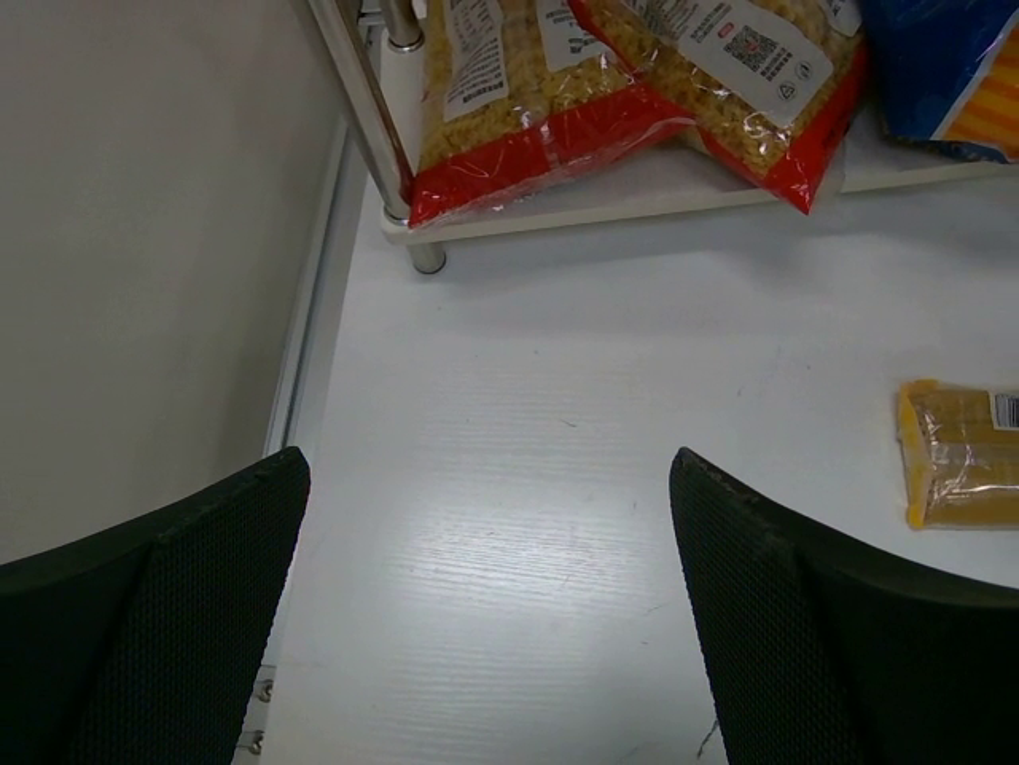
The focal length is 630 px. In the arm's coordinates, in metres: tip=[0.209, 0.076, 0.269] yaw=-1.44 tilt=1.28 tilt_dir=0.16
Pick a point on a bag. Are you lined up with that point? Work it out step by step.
Bag: pixel (769, 72)
Where the gripper would land if it went straight down: (548, 576)
Gap right in the picture ~ 0.137 m
Gap up in the picture ~ 0.255 m
Picture right, in the arm's axes = (cos(yaw), sin(yaw)) = (cos(-1.44), sin(-1.44)) = (0.130, -0.991)
Picture up, in the arm's axes = (-sin(yaw), cos(yaw)) = (0.991, 0.130)
Move = gap right * picture right + gap up * picture up = 0.137 * (0.130, -0.991) + 0.255 * (0.991, 0.130) = (0.271, -0.103) m
New position = tip + move = (0.209, 0.076) + (0.271, -0.103) = (0.480, -0.027) m
Length of the move = sqrt(0.271**2 + (-0.103)**2) = 0.290 m
Lined up (within 0.02 m)? 0.290 >= 0.02, so no
